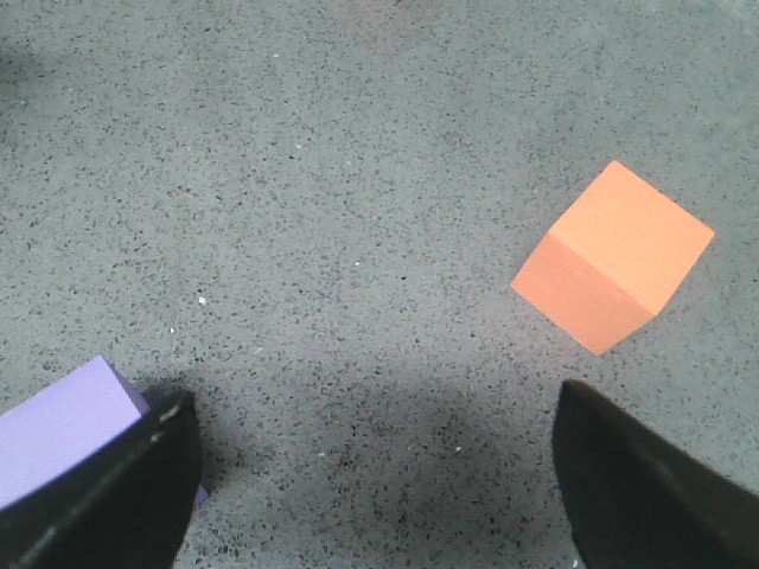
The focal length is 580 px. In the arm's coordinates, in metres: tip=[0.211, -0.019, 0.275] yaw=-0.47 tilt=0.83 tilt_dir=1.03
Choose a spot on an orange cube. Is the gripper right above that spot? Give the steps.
Orange cube: at (614, 257)
Going straight down, the gripper lands at: (364, 507)
Gap right in the picture: about 0.114 m
Gap up in the picture: about 0.102 m
Picture right, in the arm's axes = (cos(yaw), sin(yaw)) = (cos(-0.47), sin(-0.47)) = (0.892, -0.453)
Picture up, in the arm's axes = (-sin(yaw), cos(yaw)) = (0.453, 0.892)
Move = gap right * picture right + gap up * picture up = 0.114 * (0.892, -0.453) + 0.102 * (0.453, 0.892) = (0.148, 0.039) m
Goal = tip + move = (0.211, -0.019) + (0.148, 0.039) = (0.359, 0.020) m
Distance to move = sqrt(0.148^2 + 0.039^2) = 0.153 m
Lined up (within 0.02 m)? 0.153 >= 0.02, so no
